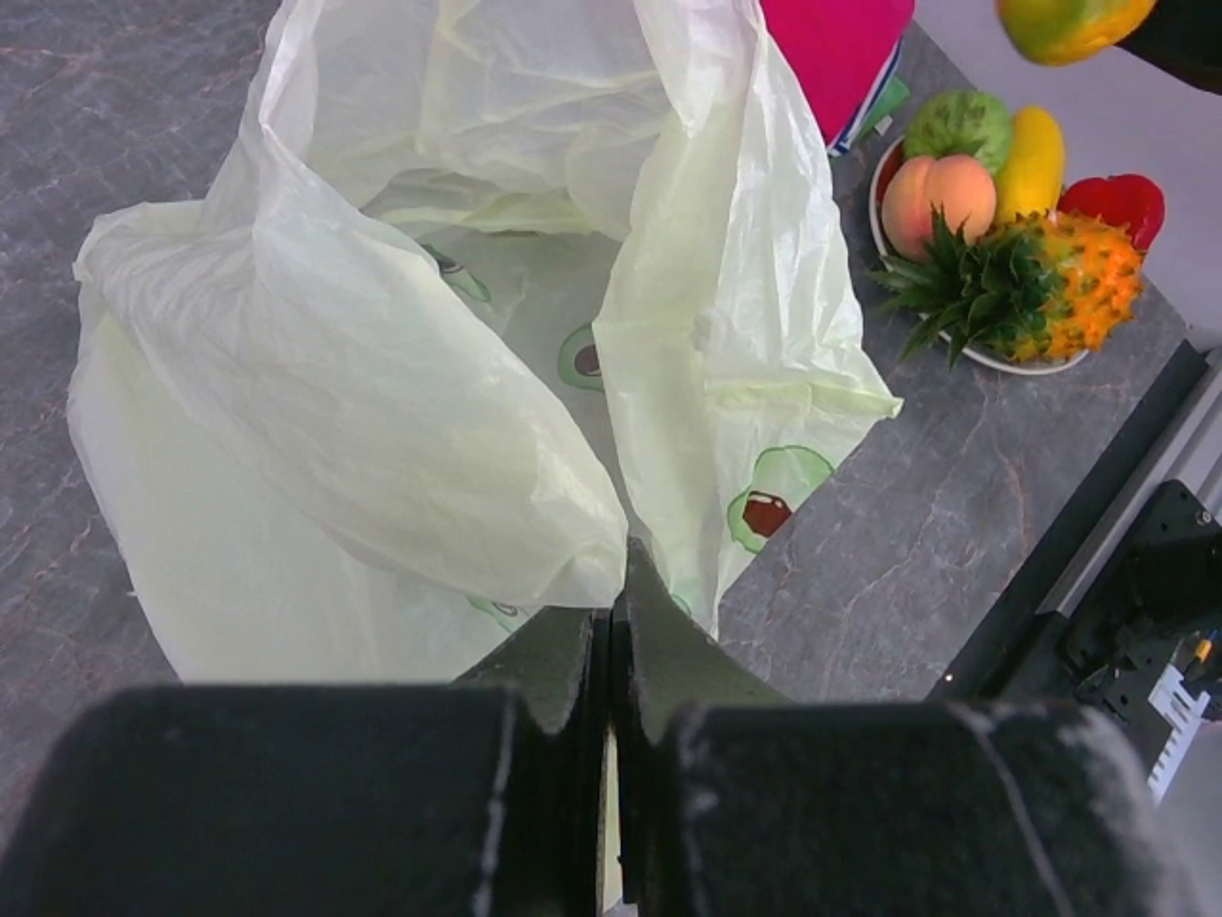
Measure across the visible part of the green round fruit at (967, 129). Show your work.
Real size: about 6.6 cm
Opposite edges: (916, 118), (1011, 139)
Apparent size = sqrt((1011 - 916)^2 + (139 - 118)^2) = 97 px
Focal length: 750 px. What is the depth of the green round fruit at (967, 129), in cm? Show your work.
Distance from the camera = focal length * real size / apparent size = 750 * 6.6 / 97 = 51.0 cm
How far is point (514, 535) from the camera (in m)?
0.116
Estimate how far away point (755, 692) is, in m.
0.078
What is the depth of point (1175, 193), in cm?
64.8
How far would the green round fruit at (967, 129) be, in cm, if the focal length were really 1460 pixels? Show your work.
Distance from the camera = focal length * real size / apparent size = 1460 * 6.6 / 97 = 99.3 cm
